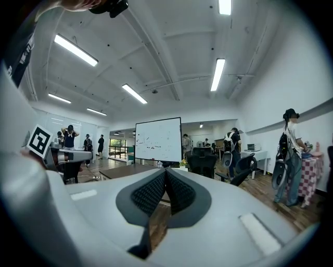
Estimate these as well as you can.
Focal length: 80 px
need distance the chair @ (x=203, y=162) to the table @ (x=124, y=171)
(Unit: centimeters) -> My estimate is 130.9 cm.
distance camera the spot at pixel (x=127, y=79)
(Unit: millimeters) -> 2596 mm from the camera.
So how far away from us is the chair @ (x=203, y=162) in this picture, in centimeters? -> 124.9 cm or so.
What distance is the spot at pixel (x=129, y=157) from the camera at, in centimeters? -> Roughly 358.4 cm.
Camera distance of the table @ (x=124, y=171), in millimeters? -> Somewhere near 1060 mm.
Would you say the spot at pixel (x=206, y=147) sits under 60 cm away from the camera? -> no
